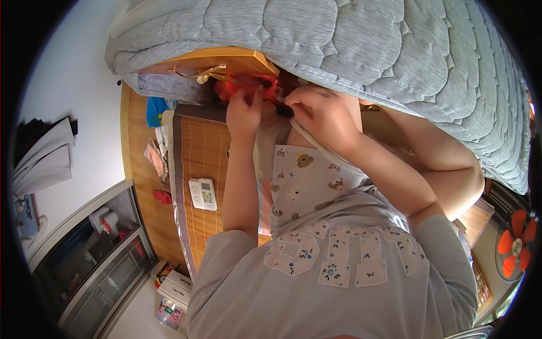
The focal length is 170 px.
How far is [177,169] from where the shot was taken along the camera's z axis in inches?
23.34

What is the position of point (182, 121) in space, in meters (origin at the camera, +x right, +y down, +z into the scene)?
(-0.318, -0.183, 0.498)

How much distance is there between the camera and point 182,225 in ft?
2.35

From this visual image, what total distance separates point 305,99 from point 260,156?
0.25m

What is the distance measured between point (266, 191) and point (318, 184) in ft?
0.60

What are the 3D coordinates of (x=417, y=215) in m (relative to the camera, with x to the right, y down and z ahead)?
(0.278, 0.078, 0.255)

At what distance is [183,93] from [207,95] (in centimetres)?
10.5

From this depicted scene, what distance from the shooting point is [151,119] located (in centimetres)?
84.5

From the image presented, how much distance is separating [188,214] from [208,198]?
0.587 feet

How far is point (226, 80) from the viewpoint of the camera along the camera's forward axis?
283mm

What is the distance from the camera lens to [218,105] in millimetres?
543

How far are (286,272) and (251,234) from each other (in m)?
0.20

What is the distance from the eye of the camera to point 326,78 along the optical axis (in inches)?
8.01

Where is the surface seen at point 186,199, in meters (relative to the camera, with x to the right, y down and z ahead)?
(-0.375, 0.095, 0.640)

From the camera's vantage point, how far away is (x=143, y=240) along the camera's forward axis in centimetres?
138.9

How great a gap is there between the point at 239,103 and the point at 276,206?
0.878 ft

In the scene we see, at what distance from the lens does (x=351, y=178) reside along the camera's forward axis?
14.53 inches

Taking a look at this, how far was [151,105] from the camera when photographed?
788mm
